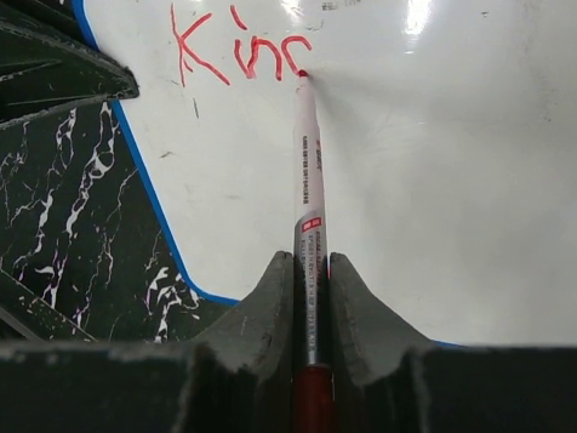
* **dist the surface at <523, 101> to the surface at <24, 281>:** 43.3 cm
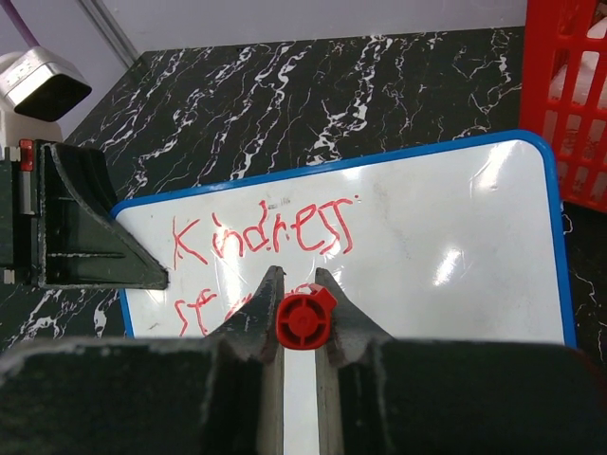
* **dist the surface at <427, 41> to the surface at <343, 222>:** 43.1 cm
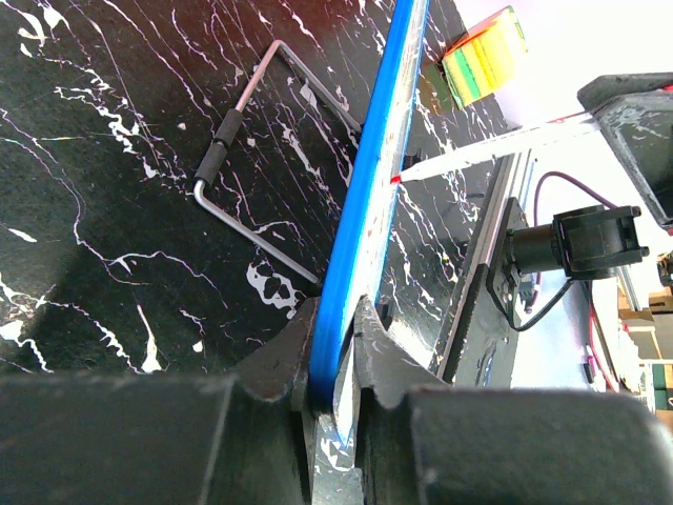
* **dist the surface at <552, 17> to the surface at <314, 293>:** 60.4 cm
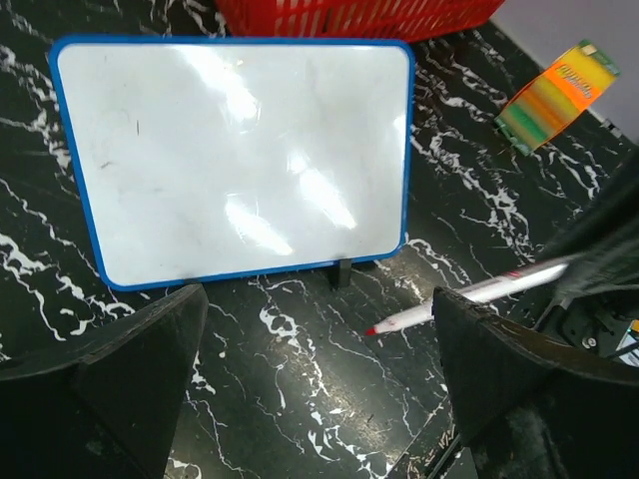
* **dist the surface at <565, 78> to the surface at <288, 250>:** 43.5 cm
